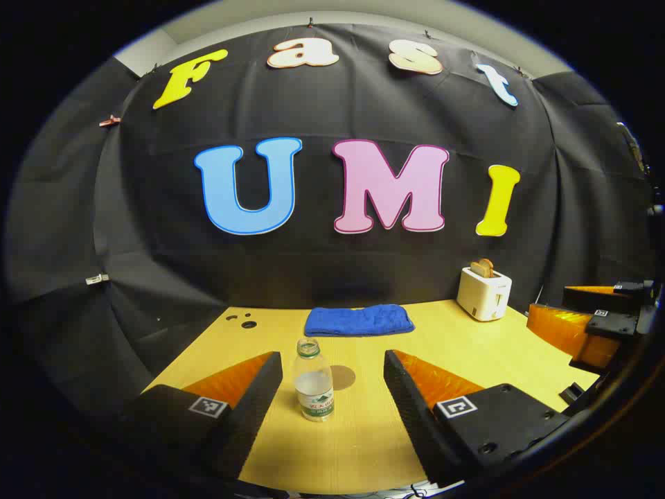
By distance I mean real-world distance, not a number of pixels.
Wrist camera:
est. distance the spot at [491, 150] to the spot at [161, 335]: 141cm
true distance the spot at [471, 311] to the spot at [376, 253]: 42cm
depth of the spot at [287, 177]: 57cm
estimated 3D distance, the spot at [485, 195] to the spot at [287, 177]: 64cm
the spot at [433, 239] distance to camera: 64cm
